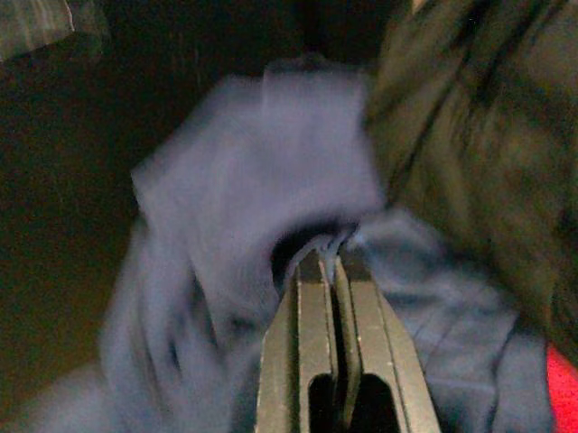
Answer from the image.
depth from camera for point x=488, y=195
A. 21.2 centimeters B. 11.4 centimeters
B. 11.4 centimeters
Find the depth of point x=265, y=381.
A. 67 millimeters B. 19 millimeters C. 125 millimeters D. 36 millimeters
A. 67 millimeters
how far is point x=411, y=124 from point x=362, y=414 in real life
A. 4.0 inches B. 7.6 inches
A. 4.0 inches
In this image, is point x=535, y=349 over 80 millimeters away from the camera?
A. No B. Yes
B. Yes
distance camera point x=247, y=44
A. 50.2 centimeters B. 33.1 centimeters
B. 33.1 centimeters
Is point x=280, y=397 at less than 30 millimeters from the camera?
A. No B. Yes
A. No
